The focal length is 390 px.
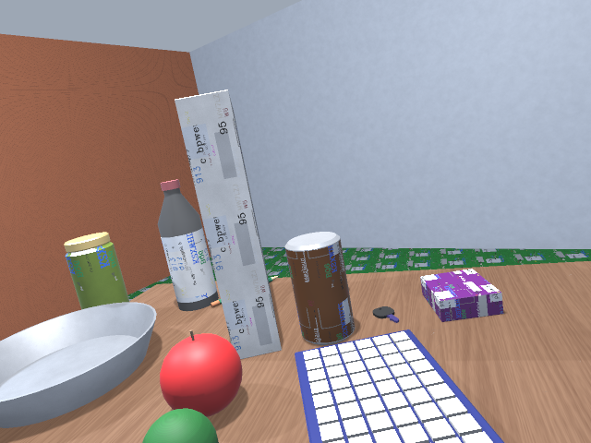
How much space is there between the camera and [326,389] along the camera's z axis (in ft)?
1.141

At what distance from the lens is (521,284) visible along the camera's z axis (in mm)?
522

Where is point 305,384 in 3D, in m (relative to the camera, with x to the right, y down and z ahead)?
(0.009, 0.153, 0.366)

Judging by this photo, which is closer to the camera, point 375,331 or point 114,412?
point 114,412

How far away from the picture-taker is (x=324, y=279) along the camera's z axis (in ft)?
1.432

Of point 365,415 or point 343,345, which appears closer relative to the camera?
point 365,415

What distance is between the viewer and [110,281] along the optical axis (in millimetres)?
612

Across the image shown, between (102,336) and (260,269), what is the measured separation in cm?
31.8

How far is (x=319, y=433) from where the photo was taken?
302 millimetres

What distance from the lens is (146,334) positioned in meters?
0.471

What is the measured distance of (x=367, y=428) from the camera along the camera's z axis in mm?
299

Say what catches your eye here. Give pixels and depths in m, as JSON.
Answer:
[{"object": "box", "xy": [461, 295], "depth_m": 0.459}, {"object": "pan", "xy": [43, 365], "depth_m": 0.521}, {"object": "jar", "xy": [95, 270], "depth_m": 0.596}, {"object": "key", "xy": [385, 313], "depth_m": 0.501}]

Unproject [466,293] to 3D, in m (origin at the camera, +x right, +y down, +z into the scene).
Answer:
(0.199, 0.085, 0.461)

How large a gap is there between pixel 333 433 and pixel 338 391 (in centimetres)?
4.9

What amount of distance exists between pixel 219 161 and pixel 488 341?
337 mm

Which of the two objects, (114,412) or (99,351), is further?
(99,351)

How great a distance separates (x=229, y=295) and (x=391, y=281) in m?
0.278

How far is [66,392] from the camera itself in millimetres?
394
